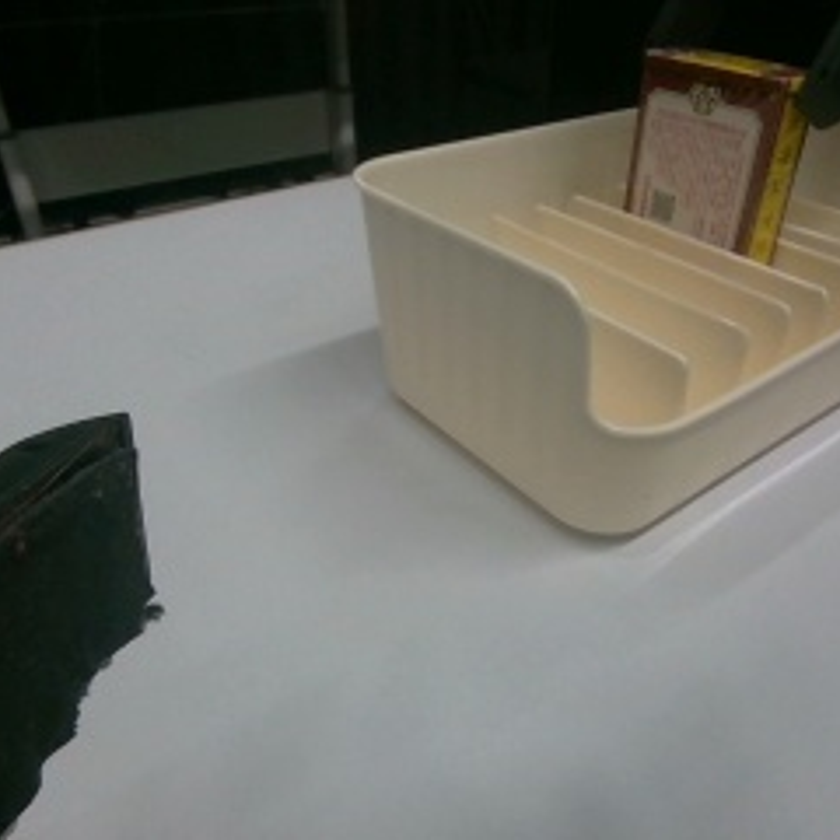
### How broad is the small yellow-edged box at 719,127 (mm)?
64mm

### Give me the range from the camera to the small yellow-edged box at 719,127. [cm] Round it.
29cm

